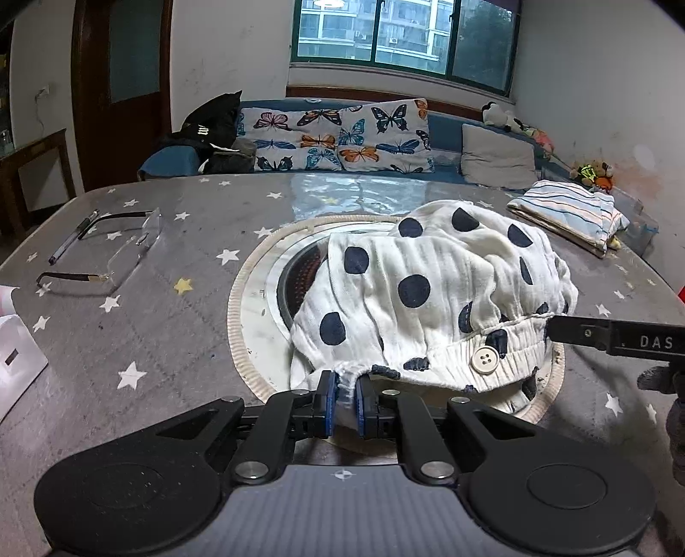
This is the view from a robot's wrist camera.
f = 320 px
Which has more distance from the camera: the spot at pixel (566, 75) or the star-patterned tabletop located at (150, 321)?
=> The spot at pixel (566, 75).
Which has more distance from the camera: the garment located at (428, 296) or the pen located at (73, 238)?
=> The pen.
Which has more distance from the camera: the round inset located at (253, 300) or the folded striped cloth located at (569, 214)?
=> The folded striped cloth.
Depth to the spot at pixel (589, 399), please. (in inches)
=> 7.8 in.
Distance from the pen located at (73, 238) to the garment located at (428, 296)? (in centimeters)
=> 46.7 cm.
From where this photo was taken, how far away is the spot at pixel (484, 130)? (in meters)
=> 1.815 m.
